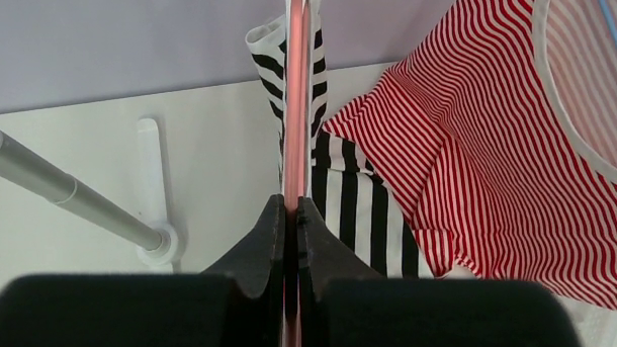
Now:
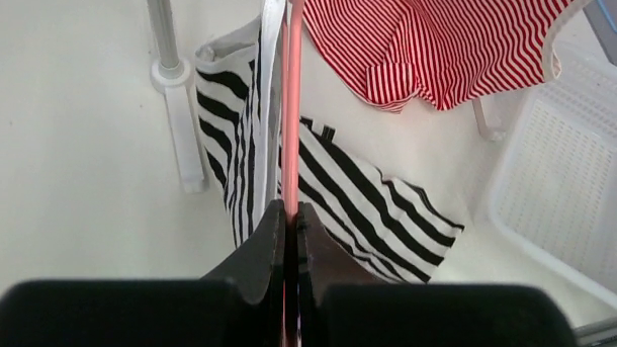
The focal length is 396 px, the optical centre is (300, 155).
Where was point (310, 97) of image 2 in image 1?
hidden
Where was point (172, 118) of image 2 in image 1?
hidden
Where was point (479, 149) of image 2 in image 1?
hidden
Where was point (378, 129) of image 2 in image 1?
hidden
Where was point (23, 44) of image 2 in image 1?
[16, 209]
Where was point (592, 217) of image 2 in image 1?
out of view
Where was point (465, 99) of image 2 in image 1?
hidden
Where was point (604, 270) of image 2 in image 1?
out of view
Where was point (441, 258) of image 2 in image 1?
out of view
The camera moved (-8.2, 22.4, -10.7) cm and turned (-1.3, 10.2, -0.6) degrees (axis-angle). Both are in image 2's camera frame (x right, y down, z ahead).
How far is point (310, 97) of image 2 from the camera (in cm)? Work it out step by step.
In image 1: hidden, so can't triangulate
Estimated depth ≈ 62.1 cm
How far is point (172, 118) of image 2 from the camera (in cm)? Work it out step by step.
In image 1: hidden, so can't triangulate
Estimated depth ≈ 55.2 cm
